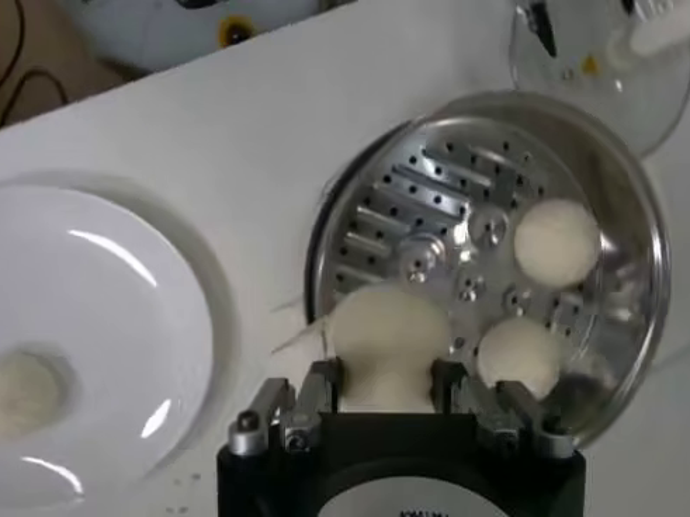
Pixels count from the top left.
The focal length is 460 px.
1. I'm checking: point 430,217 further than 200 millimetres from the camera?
yes
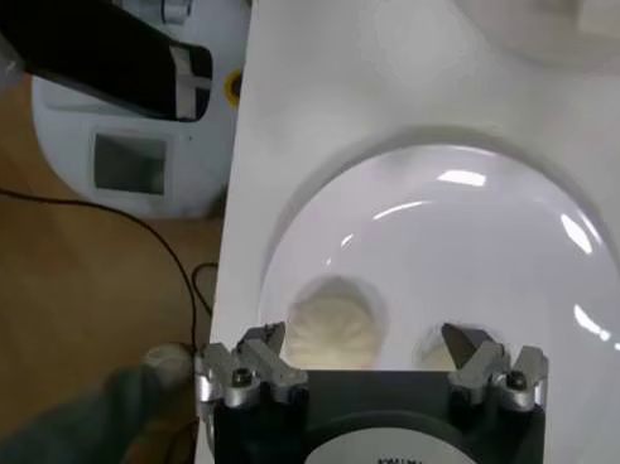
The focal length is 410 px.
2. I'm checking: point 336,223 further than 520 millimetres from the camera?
no
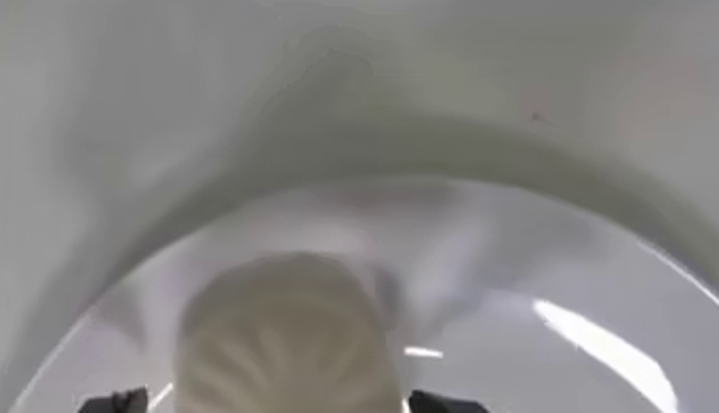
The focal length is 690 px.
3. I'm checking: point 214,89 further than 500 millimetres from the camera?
no
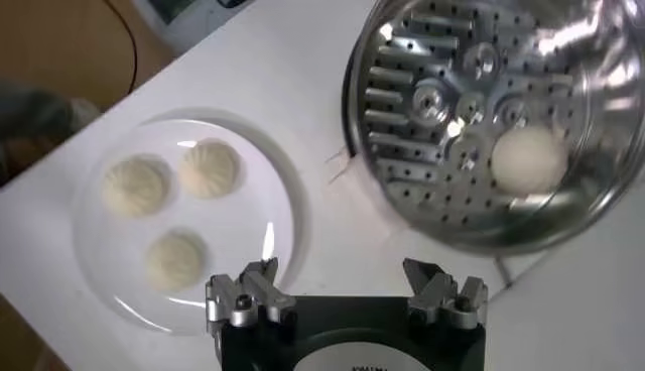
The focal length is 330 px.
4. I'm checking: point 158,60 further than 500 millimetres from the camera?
yes
